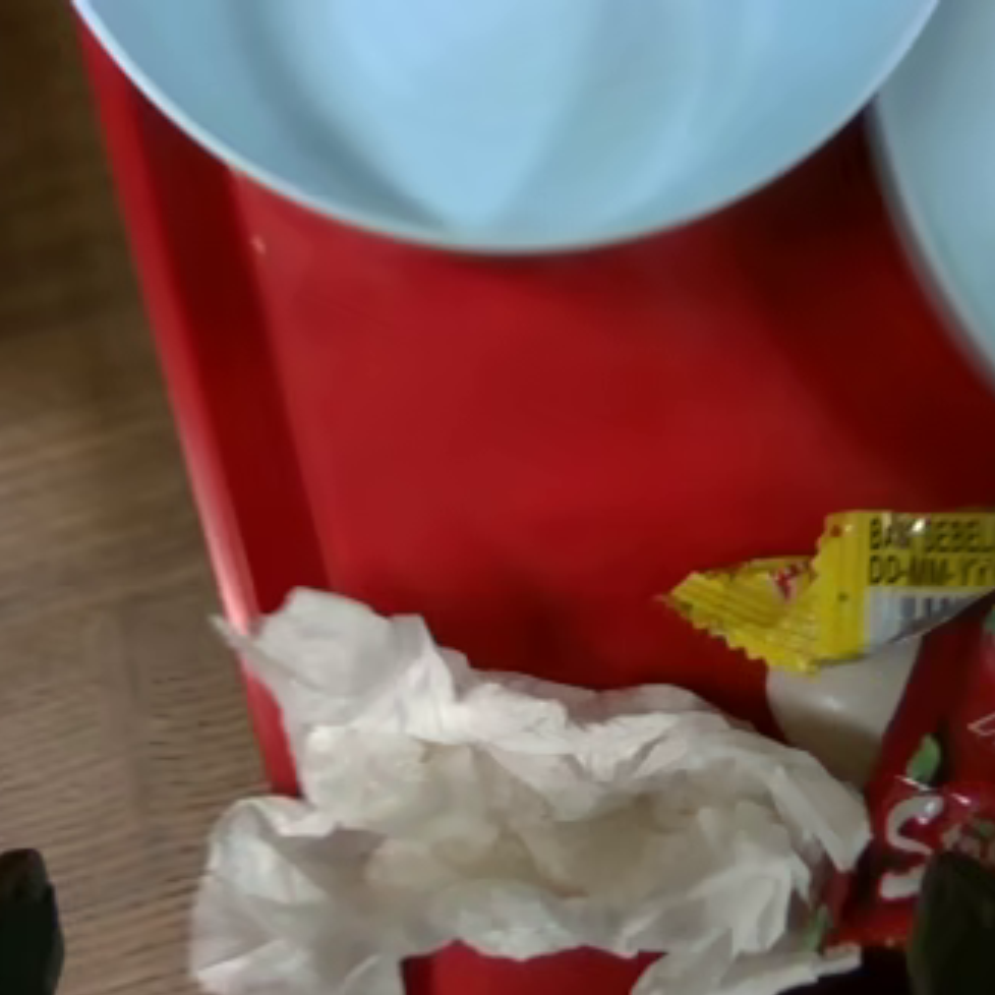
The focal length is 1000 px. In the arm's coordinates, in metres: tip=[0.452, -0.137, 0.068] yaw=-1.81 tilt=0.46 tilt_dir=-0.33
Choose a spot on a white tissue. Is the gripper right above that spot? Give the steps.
White tissue: pixel (535, 819)
Spot straight below the gripper: (473, 802)
Offset right in the image ≈ 0.009 m
Offset up in the image ≈ -0.002 m
Image right, in the arm's axes = (cos(yaw), sin(yaw)) = (cos(-1.81), sin(-1.81)) = (-0.237, -0.972)
Image up, in the arm's axes = (-sin(yaw), cos(yaw)) = (0.972, -0.237)
Move = offset right * image right + offset up * image up = 0.009 * (-0.237, -0.972) + (-0.002) * (0.972, -0.237) = (-0.004, -0.008) m
New position = tip + move = (0.452, -0.137) + (-0.004, -0.008) = (0.448, -0.145) m
Distance to move = sqrt((-0.004)^2 + (-0.008)^2) = 0.009 m
Lined up (within 0.02 m)? 0.009 < 0.02, so yes
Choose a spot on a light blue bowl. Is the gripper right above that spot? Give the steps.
Light blue bowl: pixel (480, 123)
Spot straight below the gripper: (473, 802)
Offset right in the image ≈ 0.001 m
Offset up in the image ≈ 0.104 m
Image right, in the arm's axes = (cos(yaw), sin(yaw)) = (cos(-1.81), sin(-1.81)) = (-0.237, -0.972)
Image up, in the arm's axes = (-sin(yaw), cos(yaw)) = (0.972, -0.237)
Move = offset right * image right + offset up * image up = 0.001 * (-0.237, -0.972) + 0.104 * (0.972, -0.237) = (0.101, -0.026) m
New position = tip + move = (0.452, -0.137) + (0.101, -0.026) = (0.553, -0.163) m
Distance to move = sqrt(0.101^2 + (-0.026)^2) = 0.104 m
Lined up (within 0.02 m)? 0.104 >= 0.02, so no
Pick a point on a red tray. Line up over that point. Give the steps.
Red tray: pixel (502, 437)
Spot straight below the gripper: (473, 802)
Offset right in the image ≈ 0.006 m
Offset up in the image ≈ 0.053 m
Image right, in the arm's axes = (cos(yaw), sin(yaw)) = (cos(-1.81), sin(-1.81)) = (-0.237, -0.972)
Image up, in the arm's axes = (-sin(yaw), cos(yaw)) = (0.972, -0.237)
Move = offset right * image right + offset up * image up = 0.006 * (-0.237, -0.972) + 0.053 * (0.972, -0.237) = (0.050, -0.018) m
New position = tip + move = (0.452, -0.137) + (0.050, -0.018) = (0.502, -0.155) m
Distance to move = sqrt(0.050^2 + (-0.018)^2) = 0.053 m
Already lined up (within 0.02 m)? 0.053 >= 0.02, so no
